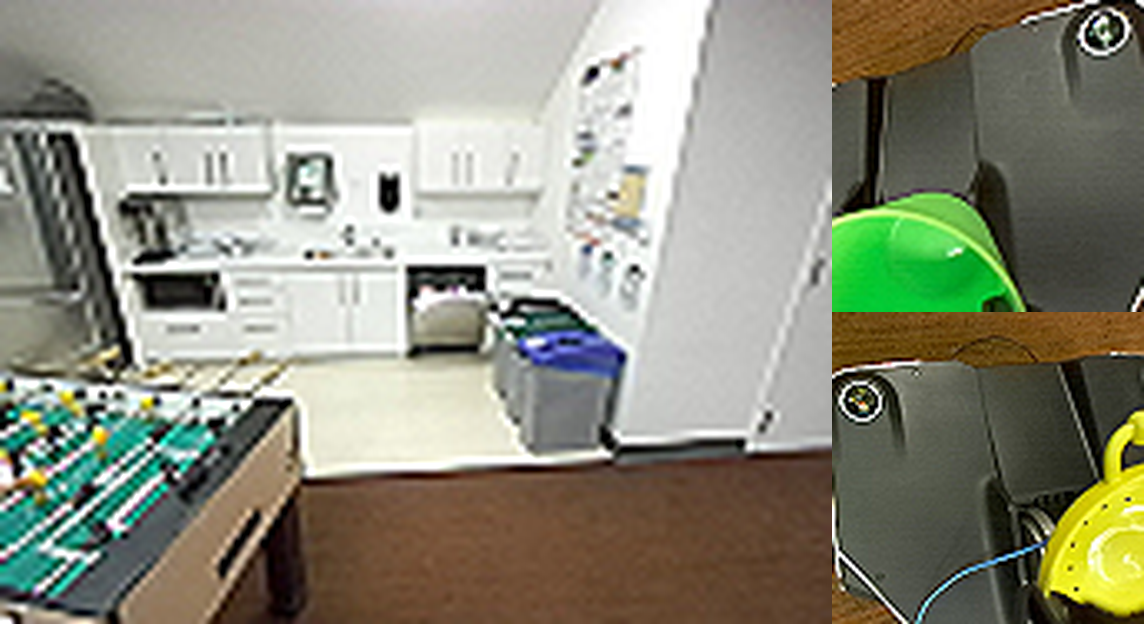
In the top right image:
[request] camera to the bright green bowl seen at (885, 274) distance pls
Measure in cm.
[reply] 17.0cm
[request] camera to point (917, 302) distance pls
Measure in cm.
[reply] 17.4cm
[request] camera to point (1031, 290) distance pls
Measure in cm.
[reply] 40.6cm
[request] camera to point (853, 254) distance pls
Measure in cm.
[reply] 14.8cm
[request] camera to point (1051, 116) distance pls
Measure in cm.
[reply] 44.2cm
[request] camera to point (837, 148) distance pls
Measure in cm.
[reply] 57.5cm
